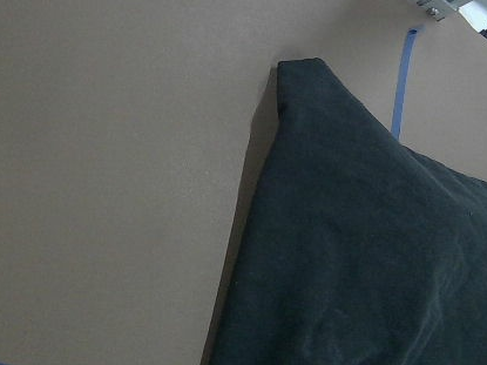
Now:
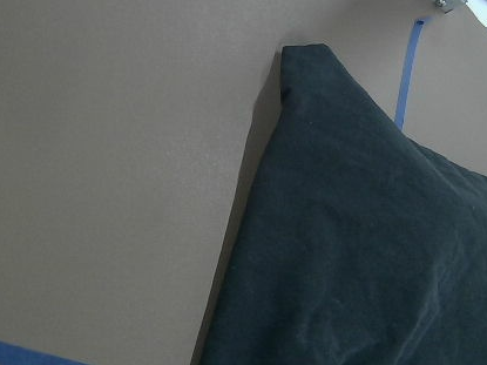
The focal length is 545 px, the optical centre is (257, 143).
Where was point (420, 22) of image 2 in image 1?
[413, 32]
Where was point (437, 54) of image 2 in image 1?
[431, 62]
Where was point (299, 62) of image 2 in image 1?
[295, 77]
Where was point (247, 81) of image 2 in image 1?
[243, 97]
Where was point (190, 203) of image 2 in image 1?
[192, 221]
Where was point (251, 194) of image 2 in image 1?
[251, 209]
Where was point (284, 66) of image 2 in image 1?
[280, 81]
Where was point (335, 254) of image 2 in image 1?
[336, 265]
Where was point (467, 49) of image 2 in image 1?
[461, 56]
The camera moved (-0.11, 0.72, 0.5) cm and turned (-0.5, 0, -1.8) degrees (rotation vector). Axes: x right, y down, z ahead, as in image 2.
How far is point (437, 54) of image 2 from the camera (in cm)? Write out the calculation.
Match in image 1: (431, 62)
Lens distortion: small
Corrected for the turn = (431, 62) rotated by (0.5, 0, 1.8) degrees = (434, 63)
Disparity in y = 63 - 54 = 9 px, too small to triangulate
Depth by eye: about 49.8 cm
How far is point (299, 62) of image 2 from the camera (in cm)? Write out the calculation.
Match in image 1: (295, 77)
Lens distortion: small
Corrected for the turn = (295, 77) rotated by (0.5, 0, 1.8) degrees = (297, 73)
Disparity in y = 73 - 62 = 11 px
Pixels from centre = 73 - 143 = -70 px
Depth = (focal length * move down - pixels from centre * move ahead) / disparity = (545 * 0.72 - (-70) * 0.5) / 11 = (392.4 - (-35)) / 11 = 427.4 / 11 = 38.9 cm
